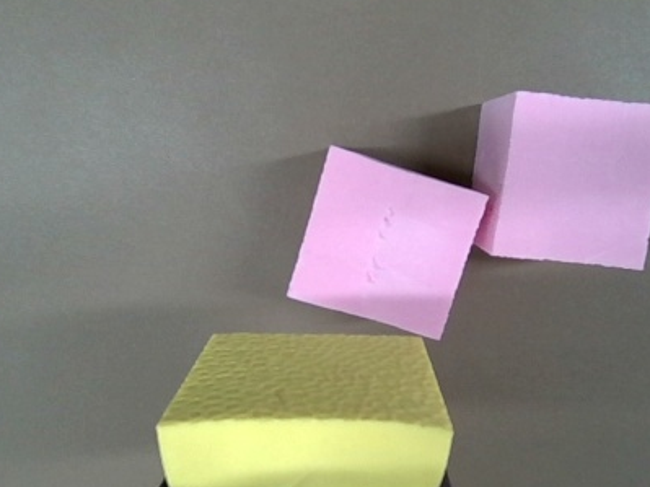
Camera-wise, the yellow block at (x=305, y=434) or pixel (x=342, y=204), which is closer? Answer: yellow block at (x=305, y=434)
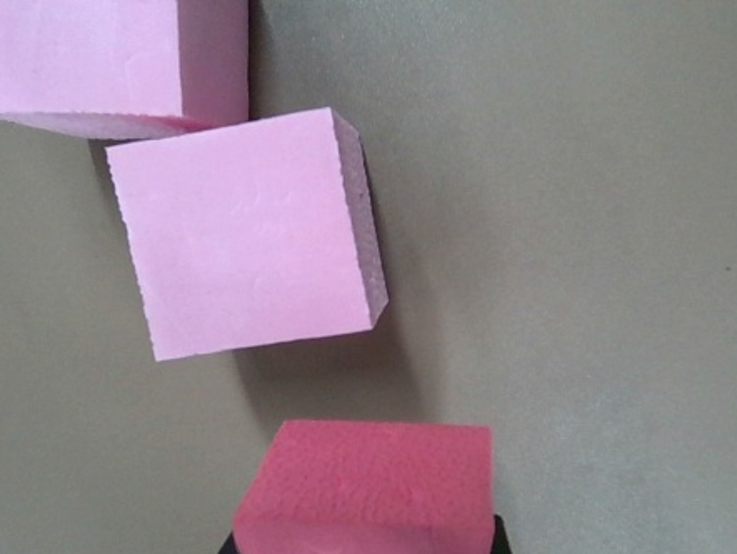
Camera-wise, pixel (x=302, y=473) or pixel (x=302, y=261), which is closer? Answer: pixel (x=302, y=473)
